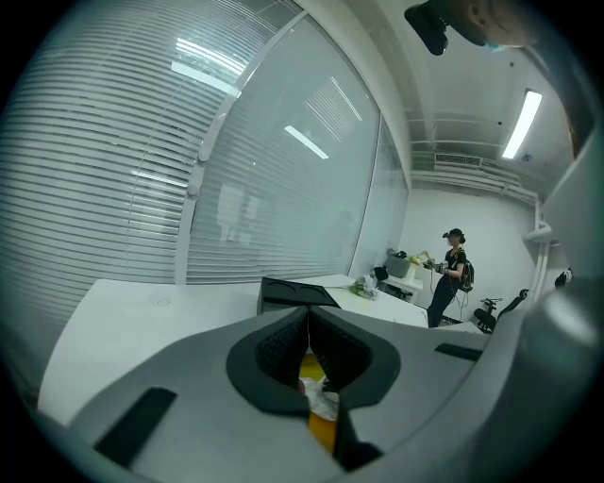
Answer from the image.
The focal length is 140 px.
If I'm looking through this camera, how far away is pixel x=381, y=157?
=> It's roughly 1133 millimetres from the lens.
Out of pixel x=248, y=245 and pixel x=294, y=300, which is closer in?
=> It's pixel x=294, y=300.
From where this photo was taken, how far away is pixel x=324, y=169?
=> Estimated at 662 millimetres.
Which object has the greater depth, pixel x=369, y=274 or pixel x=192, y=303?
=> Pixel x=369, y=274 sits farther back.
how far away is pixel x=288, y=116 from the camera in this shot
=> Approximately 457 millimetres.
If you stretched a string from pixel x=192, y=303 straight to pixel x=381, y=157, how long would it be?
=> About 1620 millimetres.
